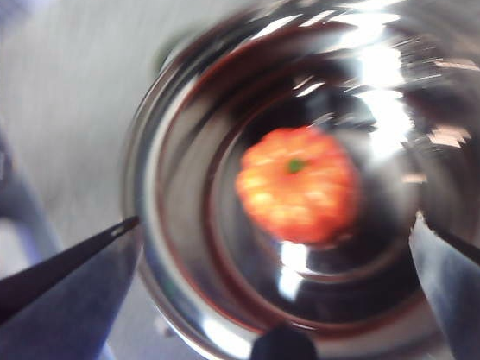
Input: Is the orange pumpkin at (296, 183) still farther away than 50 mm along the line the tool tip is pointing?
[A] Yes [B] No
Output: [A]
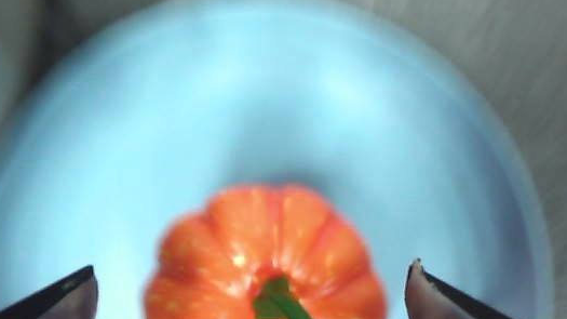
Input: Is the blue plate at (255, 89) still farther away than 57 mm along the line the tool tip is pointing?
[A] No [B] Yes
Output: [B]
